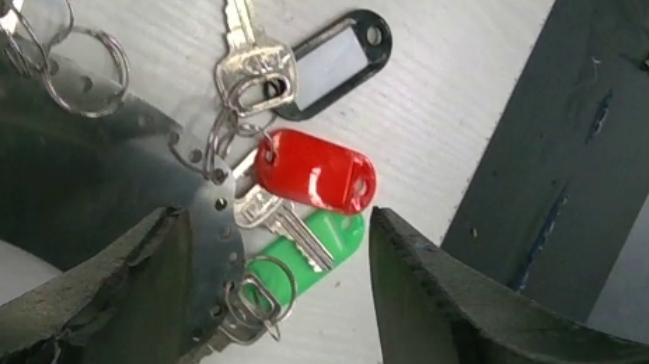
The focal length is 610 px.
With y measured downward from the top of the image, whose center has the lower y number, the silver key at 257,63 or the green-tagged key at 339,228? The silver key
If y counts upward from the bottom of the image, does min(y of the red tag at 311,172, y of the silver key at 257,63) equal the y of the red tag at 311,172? Yes
